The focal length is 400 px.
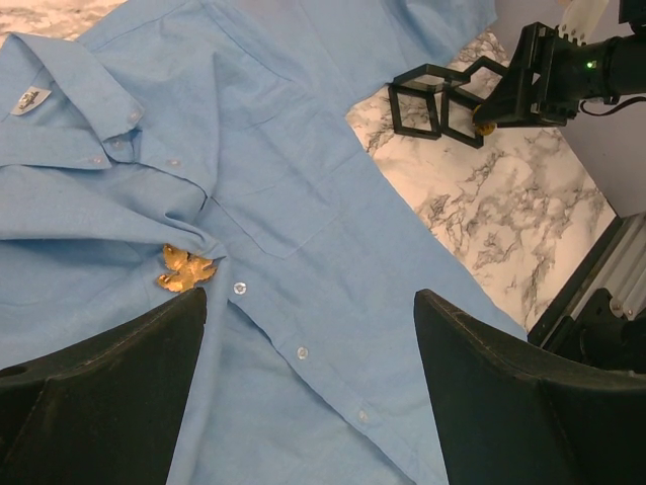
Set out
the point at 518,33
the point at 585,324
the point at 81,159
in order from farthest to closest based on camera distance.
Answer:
1. the point at 518,33
2. the point at 585,324
3. the point at 81,159

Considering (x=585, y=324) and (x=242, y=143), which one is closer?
(x=242, y=143)

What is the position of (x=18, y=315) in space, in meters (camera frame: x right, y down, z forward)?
(-0.229, 0.055, 0.296)

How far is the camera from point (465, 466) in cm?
9.6

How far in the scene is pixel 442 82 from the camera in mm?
483

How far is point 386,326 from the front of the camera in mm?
424

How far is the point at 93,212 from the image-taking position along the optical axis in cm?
27.5

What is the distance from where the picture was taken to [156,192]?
1.037 feet

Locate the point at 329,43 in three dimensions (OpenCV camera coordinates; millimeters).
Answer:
(8, -246, 490)

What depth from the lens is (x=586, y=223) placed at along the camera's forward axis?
62.2cm

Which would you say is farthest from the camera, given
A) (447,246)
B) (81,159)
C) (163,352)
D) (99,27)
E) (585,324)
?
(585,324)

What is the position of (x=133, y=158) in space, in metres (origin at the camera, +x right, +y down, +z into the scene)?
(-0.169, -0.075, 0.353)

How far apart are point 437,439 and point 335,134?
1.161 feet

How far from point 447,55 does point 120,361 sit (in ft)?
1.99

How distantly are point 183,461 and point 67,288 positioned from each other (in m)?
0.16

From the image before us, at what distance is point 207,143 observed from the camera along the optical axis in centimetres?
38.1

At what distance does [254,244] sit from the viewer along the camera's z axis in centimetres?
39.1

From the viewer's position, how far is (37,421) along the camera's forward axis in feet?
0.21

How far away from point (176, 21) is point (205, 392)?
14.48 inches

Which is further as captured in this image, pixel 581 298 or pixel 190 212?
pixel 581 298

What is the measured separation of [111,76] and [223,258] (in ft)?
0.68

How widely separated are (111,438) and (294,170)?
0.36 metres
